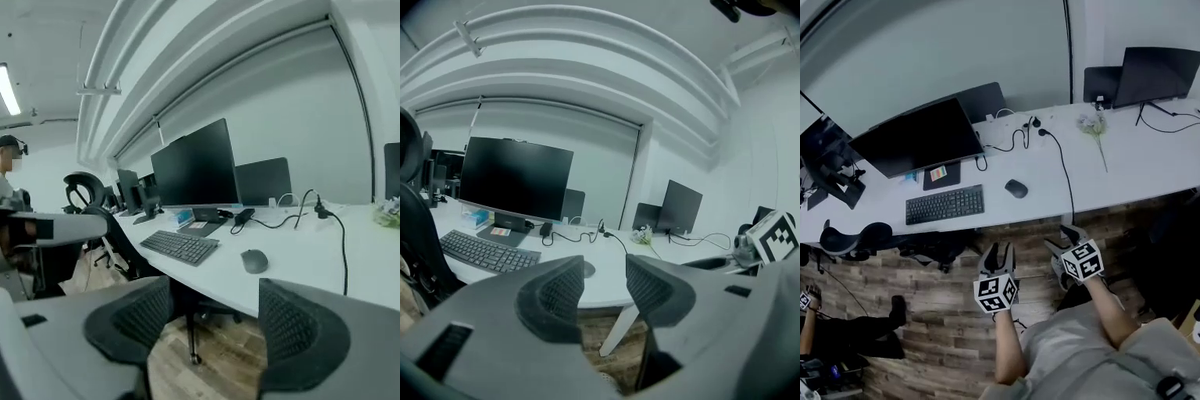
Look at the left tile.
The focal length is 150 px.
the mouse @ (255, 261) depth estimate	35 centimetres
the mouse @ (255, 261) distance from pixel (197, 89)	136 centimetres
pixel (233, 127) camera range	104 centimetres
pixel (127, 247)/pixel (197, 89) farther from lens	pixel (197, 89)
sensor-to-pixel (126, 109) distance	159 centimetres
